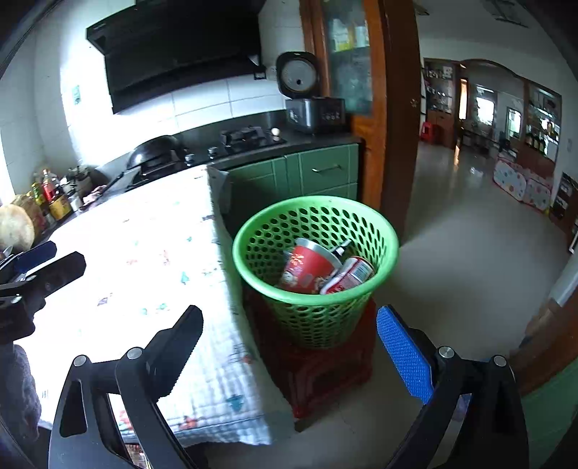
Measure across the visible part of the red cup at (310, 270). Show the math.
True span ≈ 7.2 cm
Endpoints: (288, 261), (329, 278)
Span in the image = √((329 - 288)² + (278 - 261)²) = 44 px
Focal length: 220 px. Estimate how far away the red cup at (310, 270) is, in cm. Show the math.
Depth = focal length × true span / span in the image = 220 × 7.2 / 44 = 36.0 cm
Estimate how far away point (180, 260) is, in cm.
32.2
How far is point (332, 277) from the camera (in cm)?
36.7
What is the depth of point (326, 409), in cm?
72.1
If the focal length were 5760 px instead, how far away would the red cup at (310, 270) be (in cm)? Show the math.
Depth = focal length × true span / span in the image = 5760 × 7.2 / 44 = 942.5 cm
